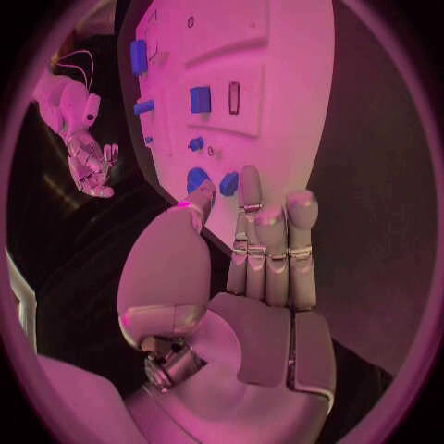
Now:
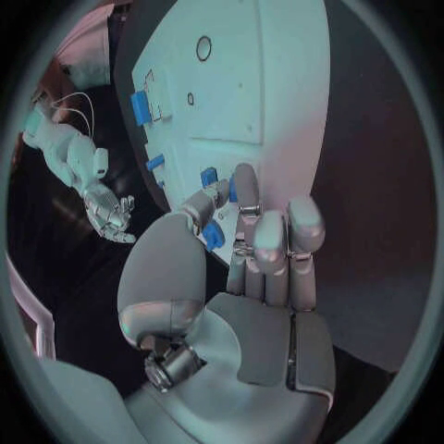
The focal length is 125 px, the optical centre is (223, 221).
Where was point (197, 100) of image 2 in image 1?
[198, 20]
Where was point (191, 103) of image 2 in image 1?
[190, 26]
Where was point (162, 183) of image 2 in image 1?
[150, 139]
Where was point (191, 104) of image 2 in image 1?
[191, 26]
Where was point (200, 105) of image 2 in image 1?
[200, 24]
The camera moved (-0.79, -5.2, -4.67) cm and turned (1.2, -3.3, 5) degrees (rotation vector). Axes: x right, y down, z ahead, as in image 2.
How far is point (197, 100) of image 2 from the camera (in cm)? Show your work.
Match in image 1: (198, 20)
Lens distortion: too large to triangulate
Depth by eye ≈ 11.1 cm
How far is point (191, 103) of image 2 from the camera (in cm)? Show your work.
Match in image 1: (190, 26)
Lens distortion: too large to triangulate
Depth by eye ≈ 11.8 cm
